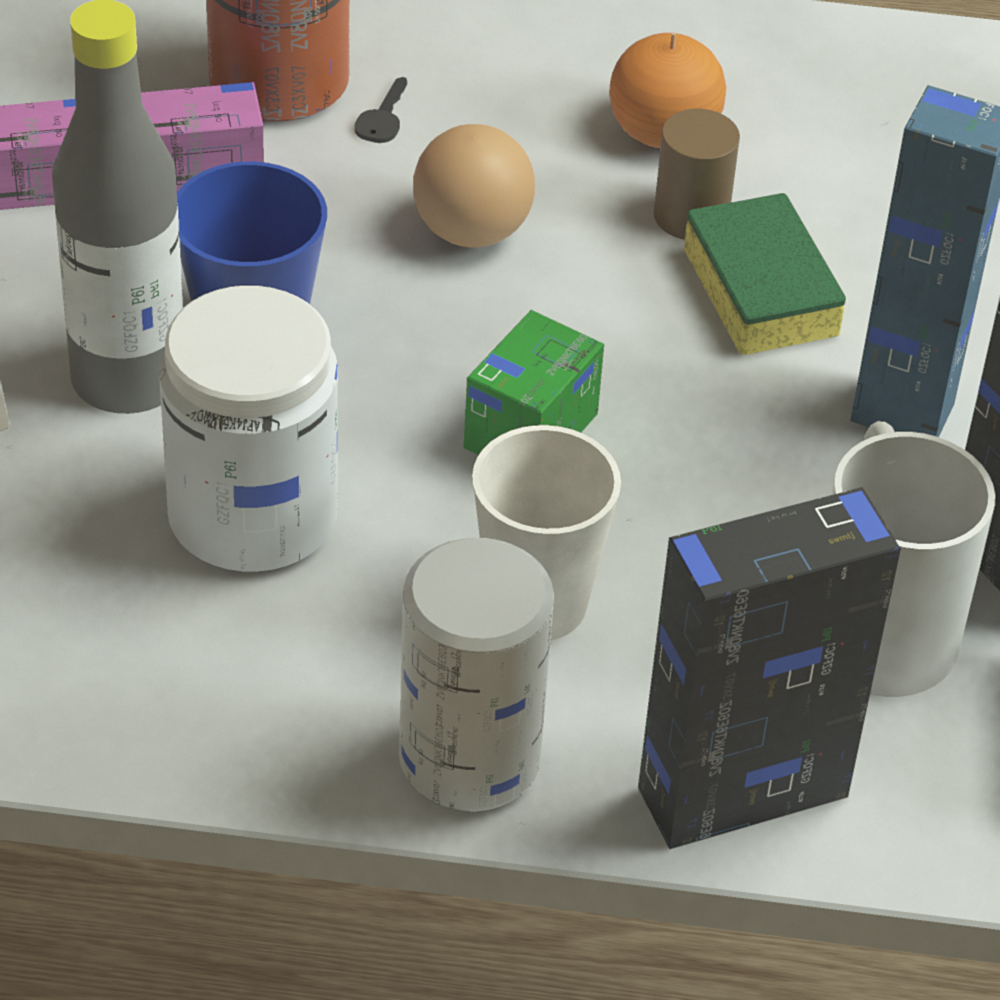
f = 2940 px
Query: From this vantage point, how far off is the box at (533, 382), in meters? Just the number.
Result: 1.5
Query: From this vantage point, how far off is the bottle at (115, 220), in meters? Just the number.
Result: 1.4
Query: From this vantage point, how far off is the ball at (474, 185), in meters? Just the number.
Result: 1.6
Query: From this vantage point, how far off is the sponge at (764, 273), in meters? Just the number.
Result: 1.6
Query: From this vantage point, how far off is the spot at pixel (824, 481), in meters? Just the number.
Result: 1.5
